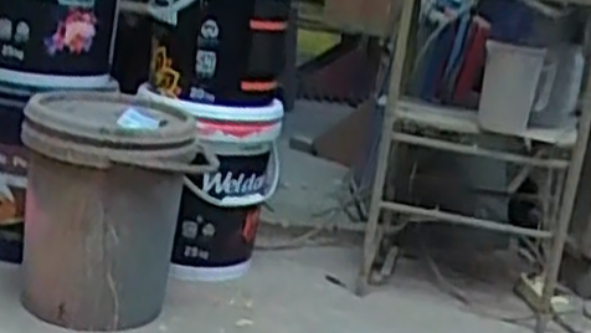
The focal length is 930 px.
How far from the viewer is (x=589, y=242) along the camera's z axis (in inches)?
84.79

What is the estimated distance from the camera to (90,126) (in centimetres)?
149.0

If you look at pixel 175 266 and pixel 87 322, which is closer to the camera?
pixel 87 322

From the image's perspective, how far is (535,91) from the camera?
2.060 meters

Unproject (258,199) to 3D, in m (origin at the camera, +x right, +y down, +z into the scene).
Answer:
(-0.075, 0.067, 1.897)

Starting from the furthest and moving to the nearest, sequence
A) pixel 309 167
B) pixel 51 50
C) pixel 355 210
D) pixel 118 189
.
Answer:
1. pixel 309 167
2. pixel 355 210
3. pixel 51 50
4. pixel 118 189

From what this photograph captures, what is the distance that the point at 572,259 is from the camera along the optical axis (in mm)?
2109

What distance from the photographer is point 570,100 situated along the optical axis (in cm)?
220.1

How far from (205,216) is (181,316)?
218 millimetres

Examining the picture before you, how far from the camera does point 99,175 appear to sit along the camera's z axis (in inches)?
58.28

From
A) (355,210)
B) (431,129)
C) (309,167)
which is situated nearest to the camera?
(431,129)

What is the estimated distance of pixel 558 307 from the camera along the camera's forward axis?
6.538 feet

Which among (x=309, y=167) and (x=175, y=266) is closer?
(x=175, y=266)

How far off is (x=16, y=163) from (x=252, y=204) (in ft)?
1.568

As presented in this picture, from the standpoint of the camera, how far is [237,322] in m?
1.684

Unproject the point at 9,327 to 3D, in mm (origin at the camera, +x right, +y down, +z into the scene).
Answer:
(-483, 272, 1537)

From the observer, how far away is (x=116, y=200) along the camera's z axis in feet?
5.000

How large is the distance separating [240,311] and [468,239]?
0.677 meters

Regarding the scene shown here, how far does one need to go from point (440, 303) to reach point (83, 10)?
3.049ft

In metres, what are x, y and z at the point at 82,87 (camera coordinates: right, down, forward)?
(-0.388, -0.144, 1.670)

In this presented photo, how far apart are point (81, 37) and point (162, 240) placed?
15.84 inches

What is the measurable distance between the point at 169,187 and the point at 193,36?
0.283 meters

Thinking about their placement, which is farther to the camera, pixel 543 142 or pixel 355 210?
pixel 355 210
